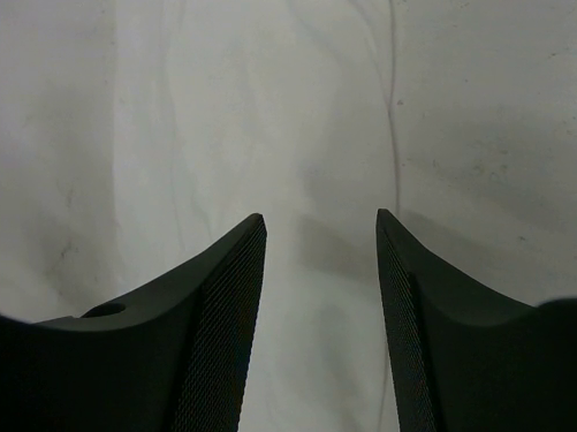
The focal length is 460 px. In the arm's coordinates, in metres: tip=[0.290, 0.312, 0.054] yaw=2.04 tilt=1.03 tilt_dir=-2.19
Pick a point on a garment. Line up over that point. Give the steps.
Garment: at (229, 55)
Where the gripper would land: (375, 211)
Error right in the picture ~ -0.079 m
Error up in the picture ~ 0.072 m
Picture right, in the arm's axes = (cos(yaw), sin(yaw)) = (cos(2.04), sin(2.04)) = (-0.452, 0.892)
Picture up, in the arm's axes = (-sin(yaw), cos(yaw)) = (-0.892, -0.452)
Move = error right * picture right + error up * picture up = -0.079 * (-0.452, 0.892) + 0.072 * (-0.892, -0.452) = (-0.029, -0.103) m
Target = tip + move = (0.290, 0.312) + (-0.029, -0.103) = (0.261, 0.209) m
Length of the move = sqrt((-0.029)**2 + (-0.103)**2) = 0.107 m
Lined up already (within 0.02 m)? 0.107 >= 0.02, so no
